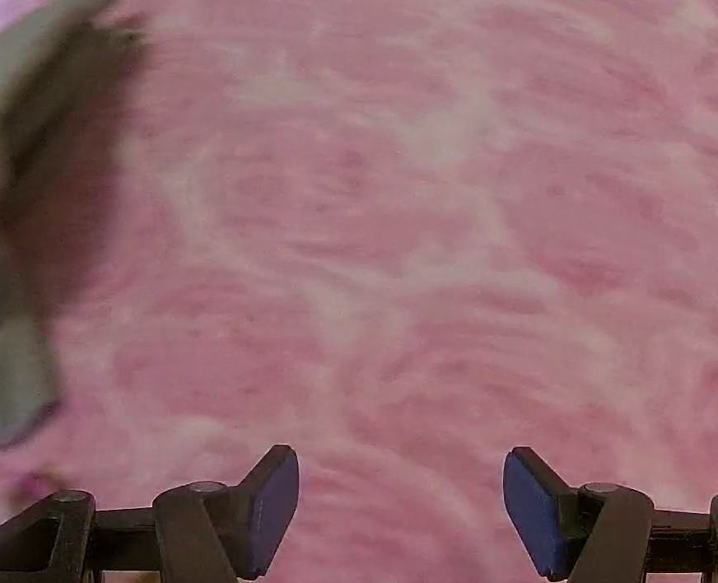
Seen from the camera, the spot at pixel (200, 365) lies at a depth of 13.0 inches.
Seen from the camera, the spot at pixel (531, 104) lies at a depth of 13.2 inches.
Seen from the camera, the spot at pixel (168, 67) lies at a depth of 16.7 inches.
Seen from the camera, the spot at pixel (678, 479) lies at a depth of 9.8 inches.
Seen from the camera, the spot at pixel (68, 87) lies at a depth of 16.0 inches.
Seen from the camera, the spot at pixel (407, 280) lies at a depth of 12.6 inches.
